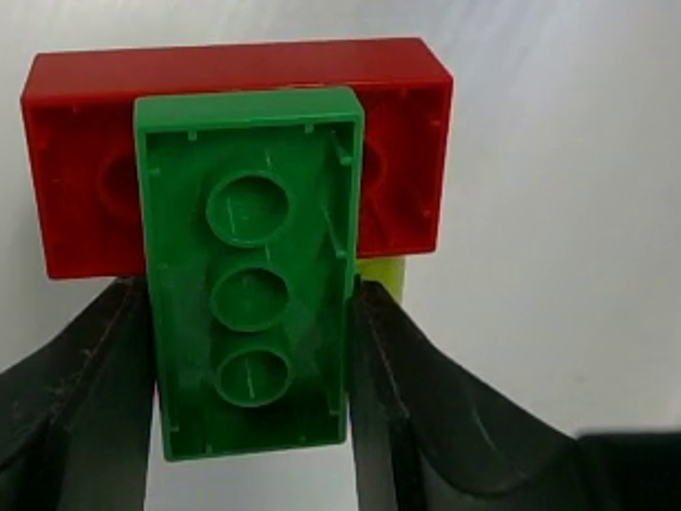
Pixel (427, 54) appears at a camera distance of 13.8 cm.
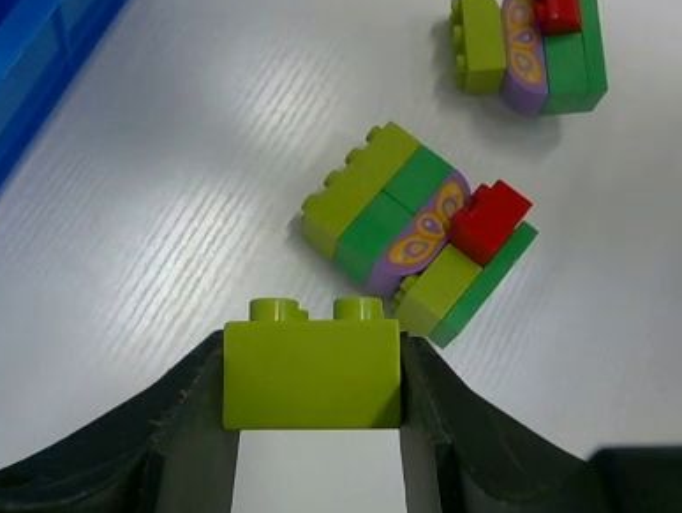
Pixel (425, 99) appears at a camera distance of 36.6 cm.
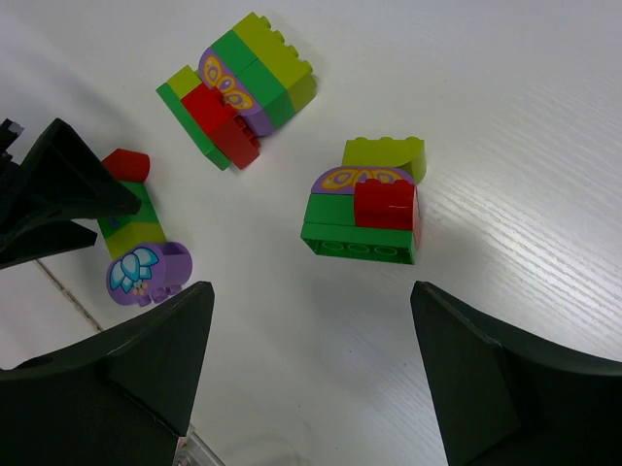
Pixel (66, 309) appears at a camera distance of 35.5 cm.
